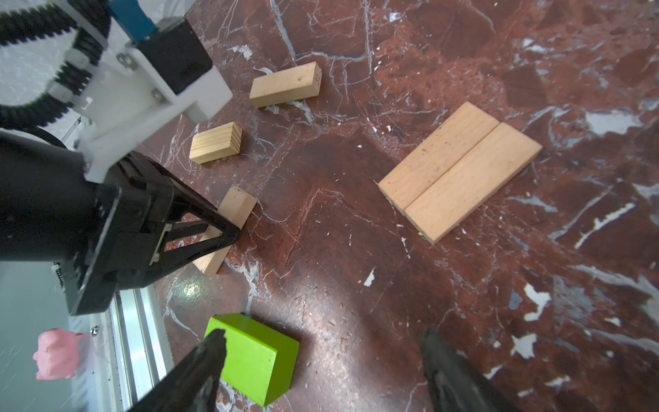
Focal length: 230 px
**Which way should a wrist camera swing, right or left, to re-center its view from the lime-green block at pixel (x=262, y=352) to the pale wood block at pixel (x=506, y=150)?
1) right
2) left**
1) right

**In the camera image, which way should you not move to go from the pale wood block at pixel (x=506, y=150) toward the lime-green block at pixel (x=262, y=352), left or right?
1) left
2) right**
2) right

**If detections are sorted by top-left-origin y in descending order, which comes first, the lime-green block at pixel (x=262, y=352) or the pale wood block at pixel (x=506, y=150)?
1) the lime-green block
2) the pale wood block**
1) the lime-green block

